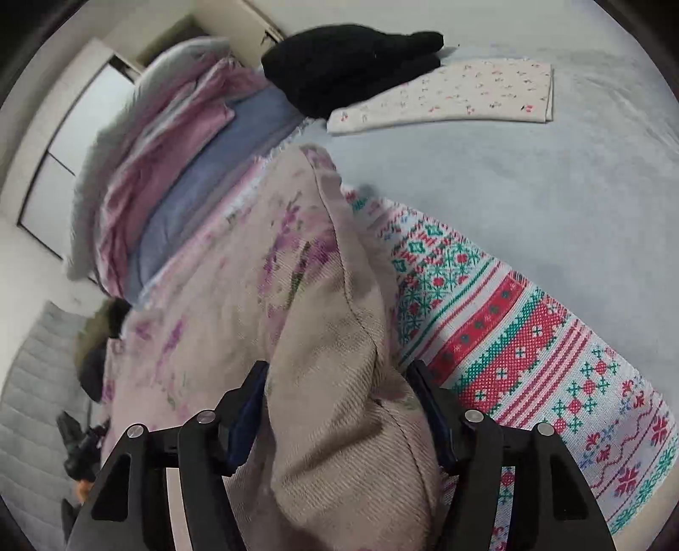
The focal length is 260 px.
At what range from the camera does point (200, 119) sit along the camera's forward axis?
429 mm

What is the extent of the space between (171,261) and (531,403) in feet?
2.394

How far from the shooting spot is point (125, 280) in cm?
58.5

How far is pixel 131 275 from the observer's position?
0.593 meters

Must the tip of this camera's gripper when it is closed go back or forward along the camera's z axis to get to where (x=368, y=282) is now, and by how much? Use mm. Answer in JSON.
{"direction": "back", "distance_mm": 29}

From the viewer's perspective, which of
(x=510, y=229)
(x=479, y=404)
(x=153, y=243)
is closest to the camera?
(x=479, y=404)

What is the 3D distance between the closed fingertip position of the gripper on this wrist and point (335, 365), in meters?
0.051

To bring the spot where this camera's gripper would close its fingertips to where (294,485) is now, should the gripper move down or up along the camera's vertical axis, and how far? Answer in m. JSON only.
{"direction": "down", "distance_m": 0.019}

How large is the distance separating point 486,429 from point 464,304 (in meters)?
0.073

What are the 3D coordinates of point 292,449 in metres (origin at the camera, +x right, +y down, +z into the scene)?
(-0.014, 0.046, 0.068)

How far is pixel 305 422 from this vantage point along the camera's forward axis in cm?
7.2

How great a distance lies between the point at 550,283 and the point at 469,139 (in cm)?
16.1

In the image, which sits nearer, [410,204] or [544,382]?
[544,382]

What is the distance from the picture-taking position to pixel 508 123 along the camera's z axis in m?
0.165

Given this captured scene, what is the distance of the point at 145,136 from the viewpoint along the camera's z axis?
40.1 centimetres

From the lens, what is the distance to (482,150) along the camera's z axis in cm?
17.0

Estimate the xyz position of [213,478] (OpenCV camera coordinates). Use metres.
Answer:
(-0.031, 0.046, 0.048)

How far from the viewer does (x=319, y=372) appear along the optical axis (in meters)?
0.081

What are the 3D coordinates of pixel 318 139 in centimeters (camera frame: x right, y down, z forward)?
(-3.6, -27.2, 39.3)

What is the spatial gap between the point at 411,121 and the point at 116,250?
0.767 m

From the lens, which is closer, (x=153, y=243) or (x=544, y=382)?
(x=544, y=382)

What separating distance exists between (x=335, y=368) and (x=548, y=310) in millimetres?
104

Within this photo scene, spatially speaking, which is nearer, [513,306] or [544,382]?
[544,382]

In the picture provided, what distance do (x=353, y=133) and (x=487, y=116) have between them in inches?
7.41

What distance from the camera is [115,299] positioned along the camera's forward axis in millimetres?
837

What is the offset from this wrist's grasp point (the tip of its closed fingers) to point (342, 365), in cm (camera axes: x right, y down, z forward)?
(0.0, -1.5, -5.0)

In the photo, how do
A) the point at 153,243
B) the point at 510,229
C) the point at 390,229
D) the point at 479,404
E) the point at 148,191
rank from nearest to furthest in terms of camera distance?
1. the point at 479,404
2. the point at 510,229
3. the point at 390,229
4. the point at 148,191
5. the point at 153,243
